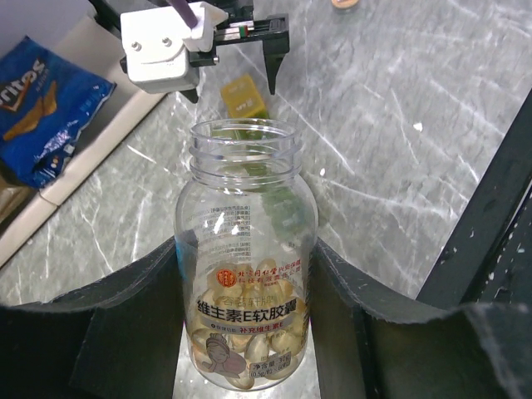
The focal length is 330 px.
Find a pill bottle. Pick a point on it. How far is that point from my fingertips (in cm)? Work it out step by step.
Where the fingertips would meet: pixel (251, 240), depth: about 14.9 cm
Pill bottle: pixel (246, 224), depth: about 10.0 cm
Ahead = object depth - fingertip depth = 10.0 - 14.9 = -4.9 cm
Right of the fingertips: about 0.0 cm
Down from the fingertips: about -1.1 cm
Distance = sqrt(ahead^2 + right^2 + down^2) = sqrt((-4.9)^2 + 0.0^2 + (-1.1)^2) = 5.0 cm
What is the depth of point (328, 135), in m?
0.356
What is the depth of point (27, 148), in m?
0.399
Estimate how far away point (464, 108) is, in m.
0.322
